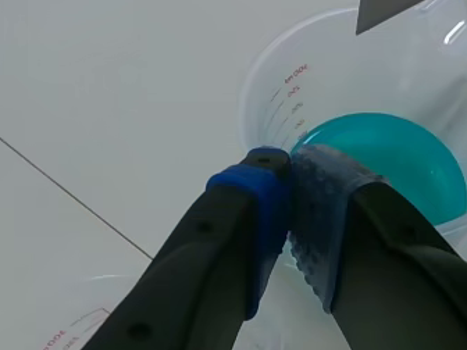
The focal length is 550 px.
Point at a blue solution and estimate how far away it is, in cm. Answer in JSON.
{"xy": [392, 145], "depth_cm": 24.4}
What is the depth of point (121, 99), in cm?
31.8
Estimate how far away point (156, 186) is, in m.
0.28
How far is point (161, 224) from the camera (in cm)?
27.3
